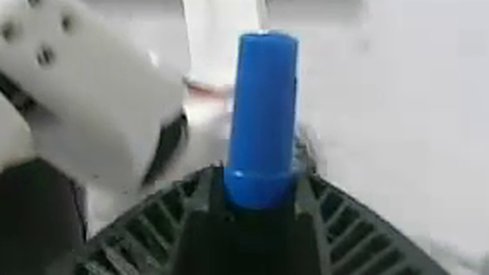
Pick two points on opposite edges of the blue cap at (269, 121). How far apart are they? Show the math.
Real span: about 1.0 cm
Opposite edges: (233, 117), (296, 125)
Span in the image = sqrt((296 - 233)^2 + (125 - 117)^2) = 64 px
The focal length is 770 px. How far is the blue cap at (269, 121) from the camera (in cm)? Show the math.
Depth = focal length * real span / span in the image = 770 * 1.0 / 64 = 12.0 cm
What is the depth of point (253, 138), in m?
0.124
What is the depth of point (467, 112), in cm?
67.8
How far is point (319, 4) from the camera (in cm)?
80.9
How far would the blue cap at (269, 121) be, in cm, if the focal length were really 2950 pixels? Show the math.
Depth = focal length * real span / span in the image = 2950 * 1.0 / 64 = 46.1 cm
